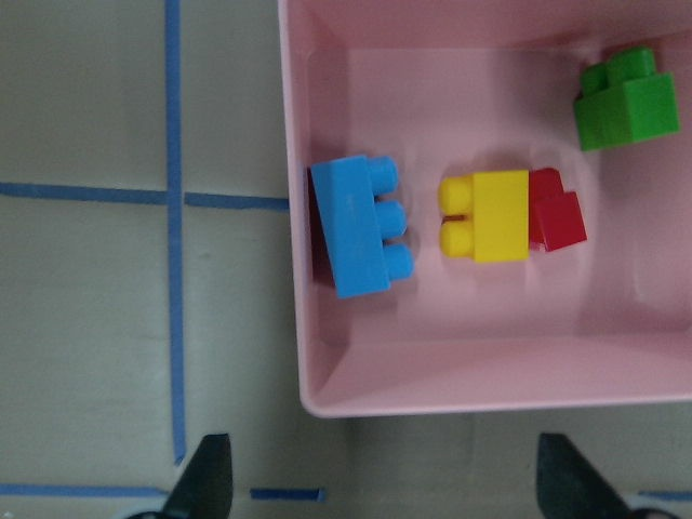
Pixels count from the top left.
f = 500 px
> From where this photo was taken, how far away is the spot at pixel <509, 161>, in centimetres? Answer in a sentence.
The z-distance from the camera to the spot at pixel <509, 161> is 37.4 centimetres.
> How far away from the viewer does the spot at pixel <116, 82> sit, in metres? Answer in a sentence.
The distance between the lens and the spot at pixel <116, 82> is 0.352 metres.
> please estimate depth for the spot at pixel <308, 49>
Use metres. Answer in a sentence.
In camera coordinates, the spot at pixel <308, 49> has a depth of 0.346 metres.
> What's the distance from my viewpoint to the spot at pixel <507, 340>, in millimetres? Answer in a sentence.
The spot at pixel <507, 340> lies at roughly 393 millimetres from the camera.
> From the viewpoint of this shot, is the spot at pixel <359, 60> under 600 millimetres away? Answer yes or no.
yes
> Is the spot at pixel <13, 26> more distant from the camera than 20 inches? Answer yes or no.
no
